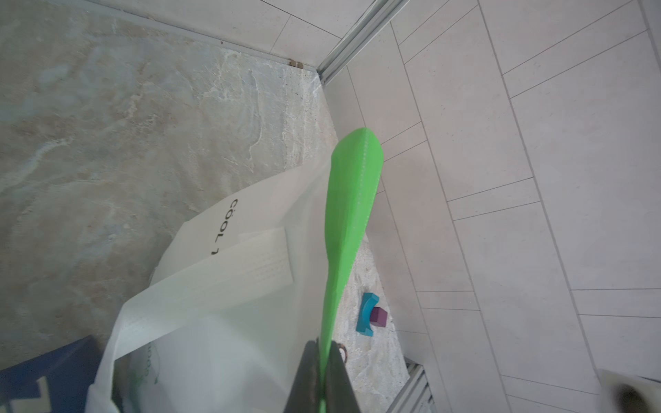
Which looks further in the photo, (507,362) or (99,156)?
(507,362)

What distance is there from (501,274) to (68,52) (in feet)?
2.231

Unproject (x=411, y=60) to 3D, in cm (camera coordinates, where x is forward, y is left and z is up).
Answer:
(43.8, -17.3, 27.8)

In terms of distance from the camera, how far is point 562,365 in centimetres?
37.4

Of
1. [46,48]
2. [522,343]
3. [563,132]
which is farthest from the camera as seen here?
[522,343]

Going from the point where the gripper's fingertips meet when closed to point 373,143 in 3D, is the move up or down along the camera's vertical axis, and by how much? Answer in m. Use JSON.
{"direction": "up", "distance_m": 0.079}

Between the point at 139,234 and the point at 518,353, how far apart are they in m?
0.623

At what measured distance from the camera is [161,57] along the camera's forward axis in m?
0.325

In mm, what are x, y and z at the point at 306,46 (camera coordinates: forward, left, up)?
(489, 31, 337)

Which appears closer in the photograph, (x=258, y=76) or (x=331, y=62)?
(x=258, y=76)

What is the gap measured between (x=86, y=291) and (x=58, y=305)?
0.021 meters

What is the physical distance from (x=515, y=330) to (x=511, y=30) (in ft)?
1.490

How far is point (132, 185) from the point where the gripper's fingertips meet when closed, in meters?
0.300

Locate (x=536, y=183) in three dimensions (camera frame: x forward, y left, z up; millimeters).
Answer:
(352, -330, 47)

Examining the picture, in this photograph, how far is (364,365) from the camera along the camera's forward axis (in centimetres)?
44.8

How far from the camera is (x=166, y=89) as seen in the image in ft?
1.051

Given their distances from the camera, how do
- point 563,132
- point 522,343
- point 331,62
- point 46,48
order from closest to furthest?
point 46,48
point 563,132
point 522,343
point 331,62

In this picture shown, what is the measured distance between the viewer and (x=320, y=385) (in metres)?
0.070

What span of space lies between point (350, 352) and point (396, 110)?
45.8 cm

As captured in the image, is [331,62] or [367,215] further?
[331,62]

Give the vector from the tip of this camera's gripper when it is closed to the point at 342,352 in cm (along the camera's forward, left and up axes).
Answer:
(32.3, -3.9, -18.1)

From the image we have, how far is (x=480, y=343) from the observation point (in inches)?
17.97

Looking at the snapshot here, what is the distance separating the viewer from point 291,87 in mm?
474

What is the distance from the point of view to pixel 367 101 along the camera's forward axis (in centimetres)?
51.9

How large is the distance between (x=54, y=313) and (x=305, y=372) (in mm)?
288

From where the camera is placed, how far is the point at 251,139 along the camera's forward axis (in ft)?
1.281

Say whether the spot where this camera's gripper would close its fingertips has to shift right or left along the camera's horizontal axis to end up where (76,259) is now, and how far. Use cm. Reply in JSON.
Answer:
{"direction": "left", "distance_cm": 24.7}
